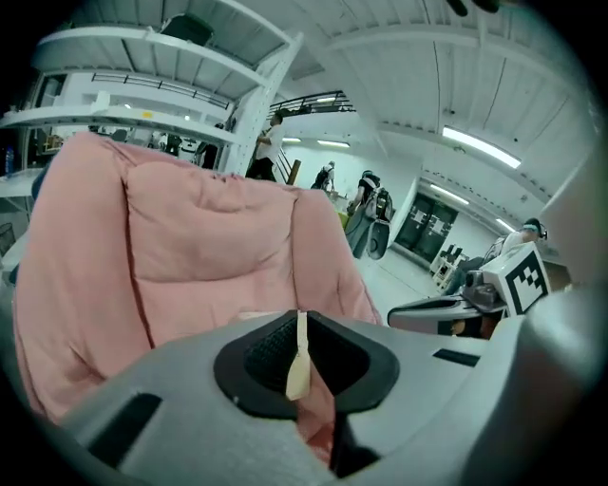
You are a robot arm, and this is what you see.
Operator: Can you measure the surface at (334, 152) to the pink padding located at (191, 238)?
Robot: approx. 5.09 m
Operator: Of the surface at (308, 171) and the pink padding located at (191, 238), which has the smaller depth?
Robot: the pink padding located at (191, 238)
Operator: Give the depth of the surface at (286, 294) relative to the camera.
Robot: approx. 0.36 m
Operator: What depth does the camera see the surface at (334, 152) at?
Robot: approx. 4.21 m
